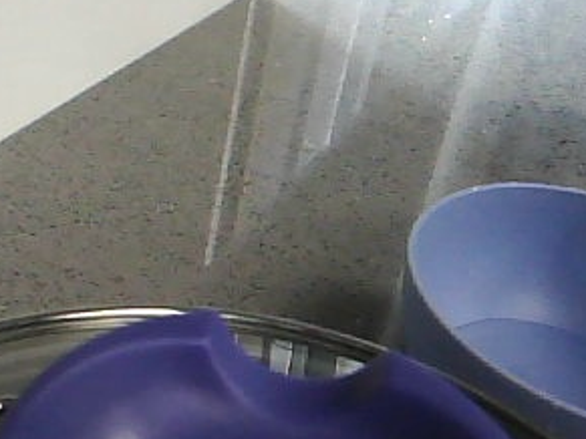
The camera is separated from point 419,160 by 0.575 m.
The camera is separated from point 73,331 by 0.189 m.
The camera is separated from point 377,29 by 0.720 m.
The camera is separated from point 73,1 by 0.523 m.
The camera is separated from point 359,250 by 0.487 m.
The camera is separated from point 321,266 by 0.470 m.
